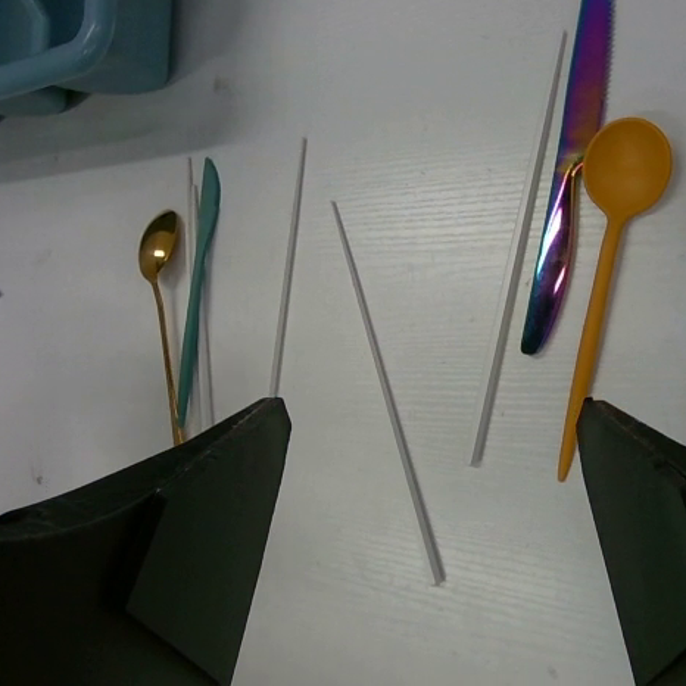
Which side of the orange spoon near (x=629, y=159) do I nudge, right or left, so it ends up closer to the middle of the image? right
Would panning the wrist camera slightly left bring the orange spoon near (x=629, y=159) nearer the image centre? no
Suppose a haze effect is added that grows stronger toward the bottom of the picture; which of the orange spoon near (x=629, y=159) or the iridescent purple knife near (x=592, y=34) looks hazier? the orange spoon
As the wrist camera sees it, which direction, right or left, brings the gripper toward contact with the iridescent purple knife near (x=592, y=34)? right
